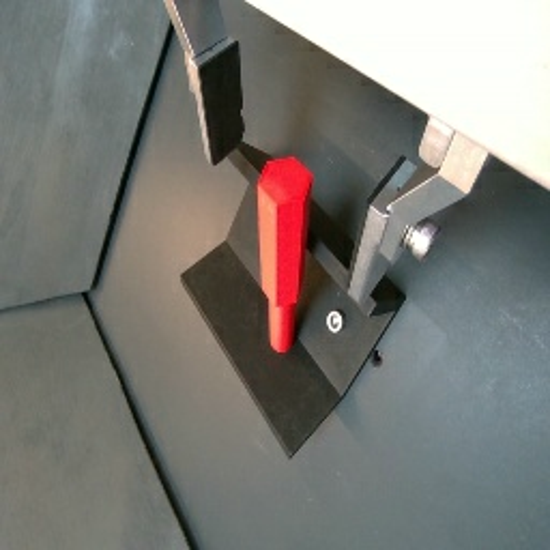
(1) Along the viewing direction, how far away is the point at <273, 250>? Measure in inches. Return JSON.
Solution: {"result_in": 5.8}
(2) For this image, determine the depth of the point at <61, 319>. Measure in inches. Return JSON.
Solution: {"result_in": 15.0}
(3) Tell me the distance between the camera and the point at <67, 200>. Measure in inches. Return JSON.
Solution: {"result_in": 13.6}
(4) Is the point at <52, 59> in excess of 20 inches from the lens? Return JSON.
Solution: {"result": false}
